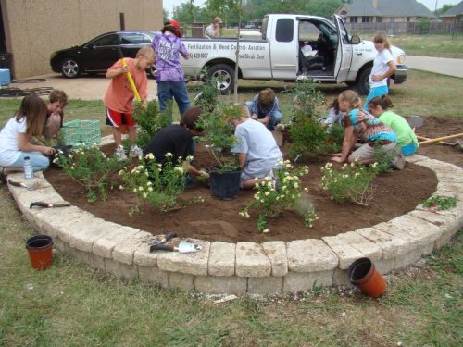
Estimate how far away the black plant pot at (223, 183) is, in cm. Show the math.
Edges: (226, 167), (226, 200)
True size ≈ 29.7 cm
Size in the image = 200 - 167 = 33 px
Focal length ≈ 430 px
Depth = focal length × true size / size in the image = 430 × 29.7 / 33 = 387.0 cm
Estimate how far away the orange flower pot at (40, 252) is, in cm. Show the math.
Edges: (39, 234), (39, 270)
True size ≈ 26.2 cm
Size in the image = 270 - 234 = 36 px
Depth = focal length × true size / size in the image = 430 × 26.2 / 36 = 312.9 cm
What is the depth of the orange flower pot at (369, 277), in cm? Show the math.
Edges: (353, 261), (379, 296)
True size ≈ 29.0 cm
Size in the image = √((379 - 353)² + (296 - 261)²) = 44 px
Depth = focal length × true size / size in the image = 430 × 29.0 / 44 = 283.4 cm
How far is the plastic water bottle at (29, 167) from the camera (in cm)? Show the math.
Edges: (26, 156), (29, 179)
True size ≈ 23.4 cm
Size in the image = √((29 - 26)² + (179 - 156)²) = 23 px
Depth = focal length × true size / size in the image = 430 × 23.4 / 23 = 437.5 cm
